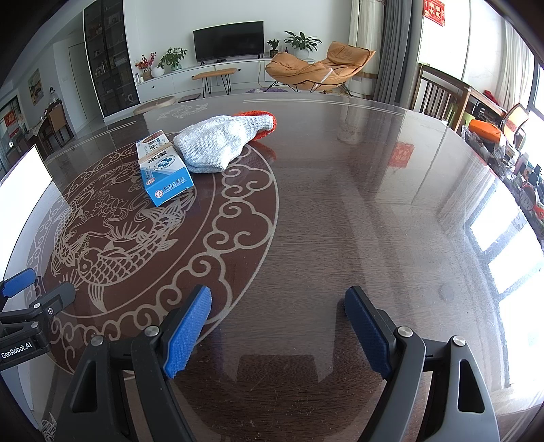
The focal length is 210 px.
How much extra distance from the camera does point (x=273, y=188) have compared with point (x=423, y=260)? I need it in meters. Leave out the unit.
0.048
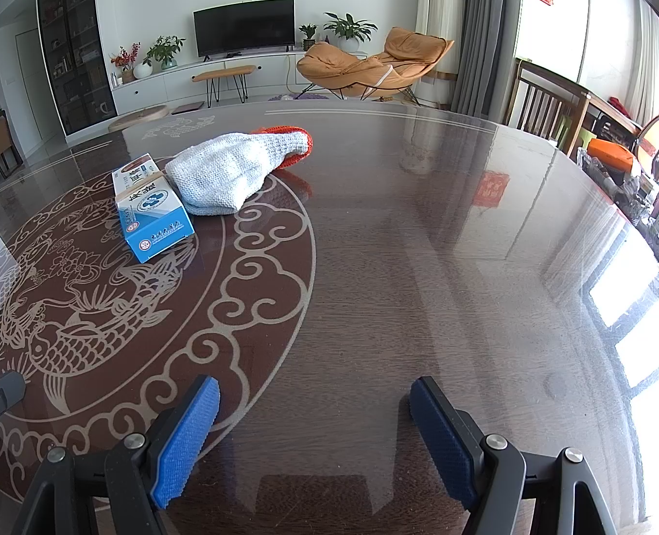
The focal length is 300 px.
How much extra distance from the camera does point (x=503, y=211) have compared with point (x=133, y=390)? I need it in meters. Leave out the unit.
0.117
